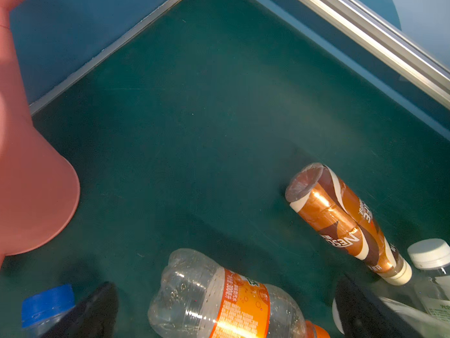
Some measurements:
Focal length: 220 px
Imagine arms parked at each side of the frame. Which arm, right or left, would need to stretch less to reach the blue cap near [54, 301]?
Left

For someone looking through this camera's viewfinder, is the blue cap near [54, 301] on their right or left?
Left

